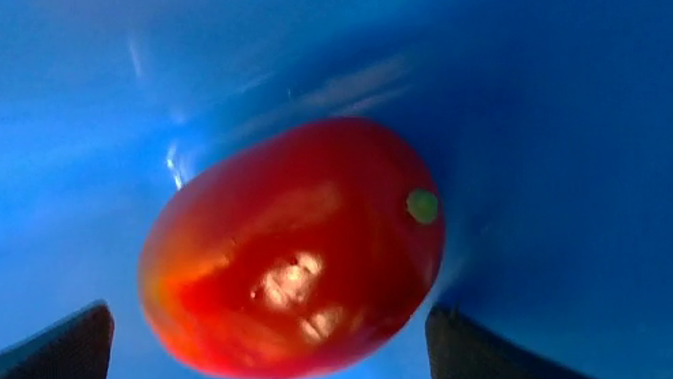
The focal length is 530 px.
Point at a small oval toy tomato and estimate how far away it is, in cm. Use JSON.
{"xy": [290, 246], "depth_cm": 11.8}
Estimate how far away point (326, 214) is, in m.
0.117
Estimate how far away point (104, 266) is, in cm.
18.4
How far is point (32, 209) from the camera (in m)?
0.169
